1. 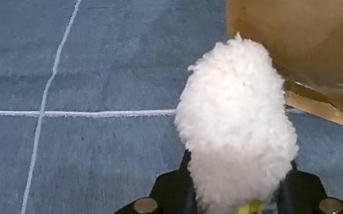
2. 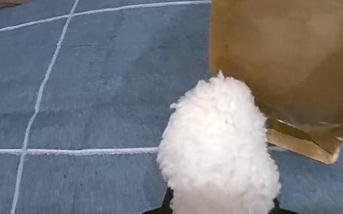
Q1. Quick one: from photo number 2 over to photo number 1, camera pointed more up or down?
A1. down

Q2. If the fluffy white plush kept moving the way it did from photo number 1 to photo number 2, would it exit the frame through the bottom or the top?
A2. the bottom

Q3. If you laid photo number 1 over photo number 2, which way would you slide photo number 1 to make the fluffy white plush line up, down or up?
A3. down

